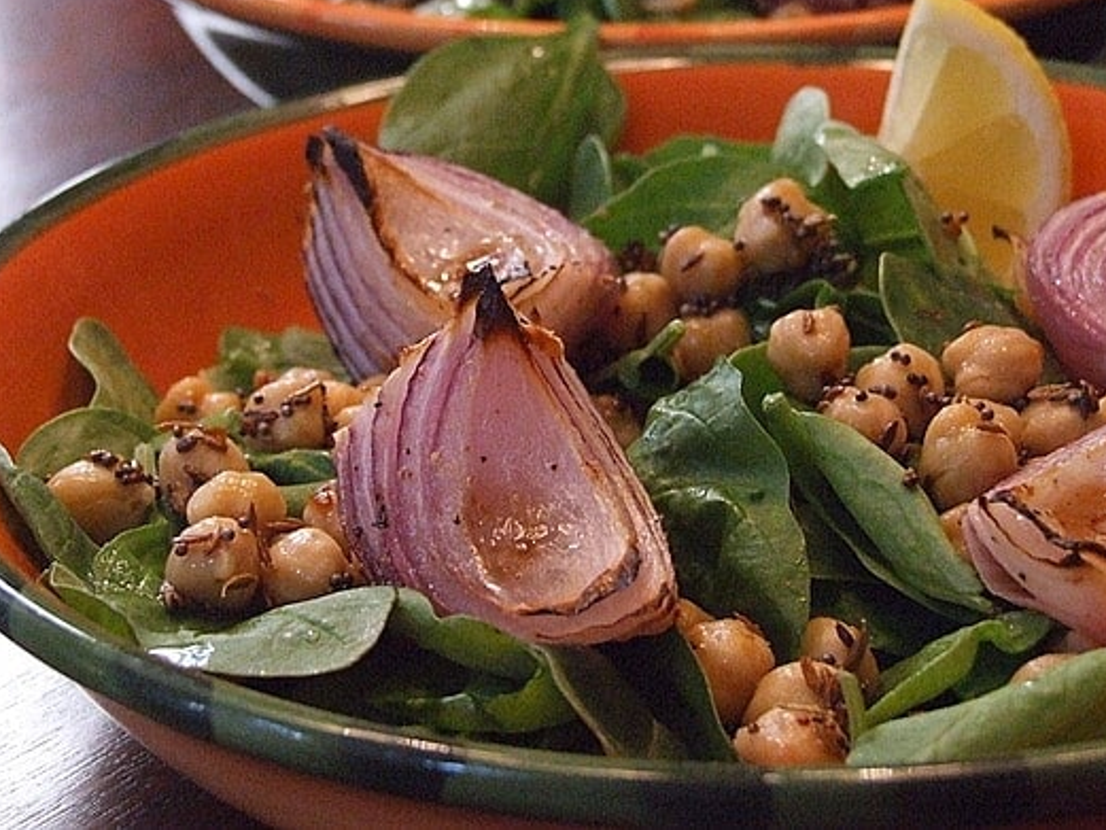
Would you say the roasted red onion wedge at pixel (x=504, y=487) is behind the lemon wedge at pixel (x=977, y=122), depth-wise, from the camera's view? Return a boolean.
False
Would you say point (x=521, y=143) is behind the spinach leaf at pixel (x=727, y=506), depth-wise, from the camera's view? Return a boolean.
True
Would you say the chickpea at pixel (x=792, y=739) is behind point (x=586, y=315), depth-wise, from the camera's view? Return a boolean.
False
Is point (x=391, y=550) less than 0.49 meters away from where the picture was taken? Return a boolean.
True
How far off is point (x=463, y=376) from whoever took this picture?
32.7 centimeters.
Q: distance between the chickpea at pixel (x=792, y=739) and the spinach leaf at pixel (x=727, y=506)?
4.4 centimeters.
